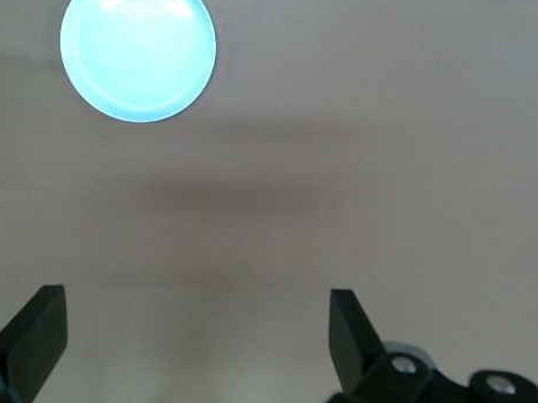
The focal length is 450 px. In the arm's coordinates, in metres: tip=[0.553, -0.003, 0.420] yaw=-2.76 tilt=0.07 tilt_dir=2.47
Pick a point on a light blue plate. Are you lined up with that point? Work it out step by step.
Light blue plate: pixel (137, 29)
Where the gripper would land: (208, 124)
Error right in the image ≈ -0.083 m
Error up in the image ≈ 0.121 m
Image right, in the arm's axes = (cos(yaw), sin(yaw)) = (cos(-2.76), sin(-2.76)) = (-0.928, -0.372)
Image up, in the arm's axes = (-sin(yaw), cos(yaw)) = (0.372, -0.928)
Move = error right × image right + error up × image up = -0.083 × (-0.928, -0.372) + 0.121 × (0.372, -0.928) = (0.122, -0.081) m
Goal = tip + move = (0.553, -0.003) + (0.122, -0.081) = (0.675, -0.084) m
Distance to move = √(0.122² + (-0.081)²) = 0.146 m
Lined up (within 0.02 m)? 0.146 ≥ 0.02, so no
